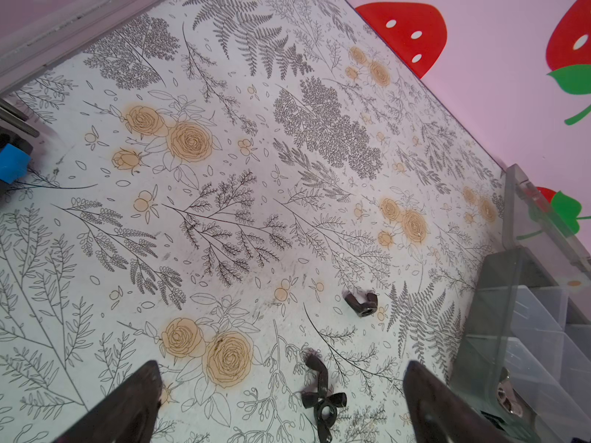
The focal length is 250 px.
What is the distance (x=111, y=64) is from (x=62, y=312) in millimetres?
199

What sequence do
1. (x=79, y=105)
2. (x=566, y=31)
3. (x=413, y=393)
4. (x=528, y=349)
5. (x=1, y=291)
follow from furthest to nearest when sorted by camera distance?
(x=566, y=31) > (x=528, y=349) > (x=79, y=105) > (x=1, y=291) > (x=413, y=393)

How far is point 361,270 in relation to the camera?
27.6 cm

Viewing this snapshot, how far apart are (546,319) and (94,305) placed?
18.22 inches

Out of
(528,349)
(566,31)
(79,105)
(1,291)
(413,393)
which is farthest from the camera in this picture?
(566,31)

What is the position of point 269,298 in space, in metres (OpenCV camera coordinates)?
(-0.025, 0.066, 0.223)

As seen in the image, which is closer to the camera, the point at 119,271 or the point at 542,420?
the point at 119,271

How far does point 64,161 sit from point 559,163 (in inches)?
27.23

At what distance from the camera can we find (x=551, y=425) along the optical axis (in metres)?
0.31

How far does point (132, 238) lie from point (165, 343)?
8.0 centimetres

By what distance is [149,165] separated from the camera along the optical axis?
0.21 meters

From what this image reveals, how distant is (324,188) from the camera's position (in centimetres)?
28.5

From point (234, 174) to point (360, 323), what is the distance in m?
0.19

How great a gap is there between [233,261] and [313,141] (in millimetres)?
163

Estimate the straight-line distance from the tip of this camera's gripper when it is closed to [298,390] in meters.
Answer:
0.15

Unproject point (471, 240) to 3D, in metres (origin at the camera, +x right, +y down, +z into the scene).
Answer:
(0.256, 0.028, 0.374)

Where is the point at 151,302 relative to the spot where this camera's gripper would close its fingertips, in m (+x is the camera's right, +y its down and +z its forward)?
(-0.106, 0.004, 0.092)

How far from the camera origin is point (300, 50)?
0.33 metres

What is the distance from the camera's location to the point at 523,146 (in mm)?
464

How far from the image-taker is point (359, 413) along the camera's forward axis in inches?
9.04

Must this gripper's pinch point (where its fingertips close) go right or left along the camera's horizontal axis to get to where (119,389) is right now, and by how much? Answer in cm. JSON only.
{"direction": "left", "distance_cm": 5.0}

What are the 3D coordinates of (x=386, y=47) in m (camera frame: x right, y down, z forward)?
(0.145, -0.260, 0.417)

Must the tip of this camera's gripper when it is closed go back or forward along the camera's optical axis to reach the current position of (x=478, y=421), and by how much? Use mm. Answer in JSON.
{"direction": "back", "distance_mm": 27}

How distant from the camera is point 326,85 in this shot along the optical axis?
33.3 cm

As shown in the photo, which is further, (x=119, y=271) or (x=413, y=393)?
(x=119, y=271)

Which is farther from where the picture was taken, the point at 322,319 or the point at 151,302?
the point at 322,319

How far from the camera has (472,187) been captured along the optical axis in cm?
41.2
